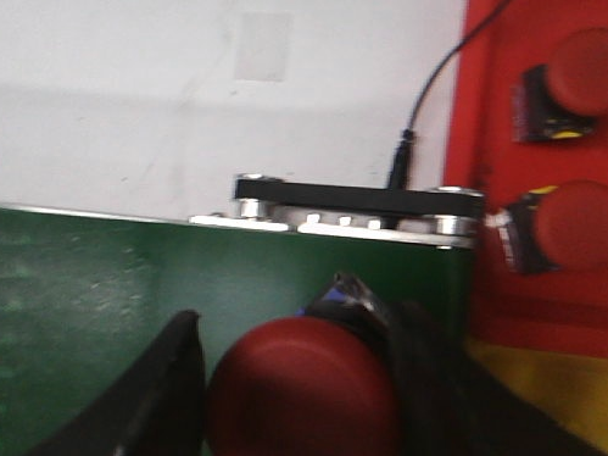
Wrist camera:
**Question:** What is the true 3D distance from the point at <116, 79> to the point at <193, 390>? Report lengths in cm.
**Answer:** 29.3 cm.

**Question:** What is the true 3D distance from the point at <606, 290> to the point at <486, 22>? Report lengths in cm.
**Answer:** 15.1 cm.

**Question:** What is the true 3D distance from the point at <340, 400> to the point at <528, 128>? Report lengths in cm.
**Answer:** 24.2 cm.

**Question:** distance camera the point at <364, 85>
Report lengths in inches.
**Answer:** 13.4 in.

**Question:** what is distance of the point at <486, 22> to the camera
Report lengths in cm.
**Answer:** 30.1 cm.

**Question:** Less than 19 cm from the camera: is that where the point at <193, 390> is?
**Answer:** Yes.

